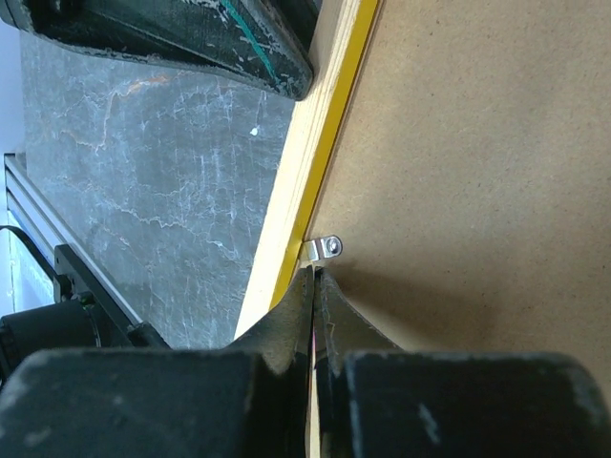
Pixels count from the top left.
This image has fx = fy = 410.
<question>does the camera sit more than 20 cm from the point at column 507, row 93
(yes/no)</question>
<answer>No</answer>
